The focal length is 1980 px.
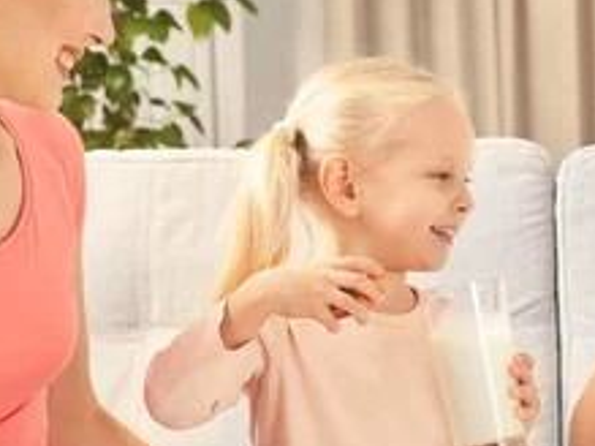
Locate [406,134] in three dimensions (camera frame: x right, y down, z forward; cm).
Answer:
(11, -9, 206)

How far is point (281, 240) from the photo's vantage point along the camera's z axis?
207 centimetres

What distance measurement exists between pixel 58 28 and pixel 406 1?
3.17 meters

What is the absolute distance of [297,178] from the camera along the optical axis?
2.13 meters

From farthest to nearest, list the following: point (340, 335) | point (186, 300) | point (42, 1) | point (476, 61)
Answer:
point (476, 61), point (186, 300), point (340, 335), point (42, 1)

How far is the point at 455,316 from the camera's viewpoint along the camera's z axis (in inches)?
69.0

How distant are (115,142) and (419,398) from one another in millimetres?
2487

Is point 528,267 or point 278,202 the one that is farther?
point 528,267

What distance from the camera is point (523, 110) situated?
4.88m

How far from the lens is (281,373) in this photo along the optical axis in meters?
2.04

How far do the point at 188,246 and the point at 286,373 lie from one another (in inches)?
31.5

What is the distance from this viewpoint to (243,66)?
4.97 meters

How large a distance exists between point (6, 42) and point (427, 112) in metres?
0.53

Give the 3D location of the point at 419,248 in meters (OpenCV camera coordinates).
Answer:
(0.13, 0.03, 2.05)

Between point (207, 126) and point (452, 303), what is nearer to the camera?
point (452, 303)

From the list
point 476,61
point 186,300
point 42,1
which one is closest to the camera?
point 42,1

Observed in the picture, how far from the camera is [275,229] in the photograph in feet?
6.79

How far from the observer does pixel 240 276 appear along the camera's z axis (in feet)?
6.87

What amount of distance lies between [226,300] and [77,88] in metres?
2.61

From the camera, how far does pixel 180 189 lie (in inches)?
112

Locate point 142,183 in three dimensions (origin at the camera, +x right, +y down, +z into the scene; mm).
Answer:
(-220, -56, 2835)

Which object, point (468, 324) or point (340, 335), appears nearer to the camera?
point (468, 324)
